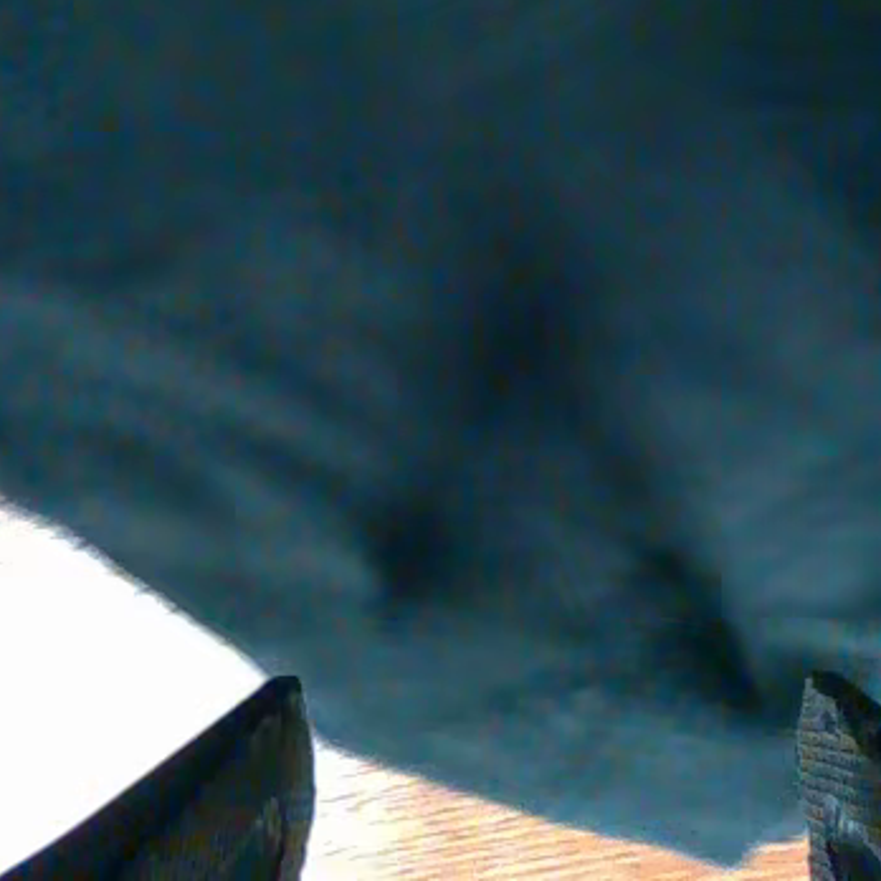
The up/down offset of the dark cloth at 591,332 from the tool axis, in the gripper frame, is 0.039 m up.
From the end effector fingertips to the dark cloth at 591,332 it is 0.045 m.
